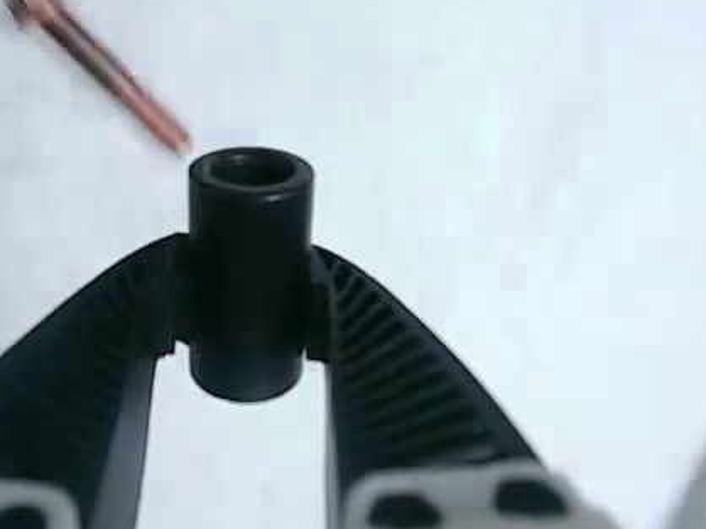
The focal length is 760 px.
the sleeve width (real)	2.2 cm.
the sleeve observed depth	12.1 cm.
the sleeve longest dimension	4.4 cm.
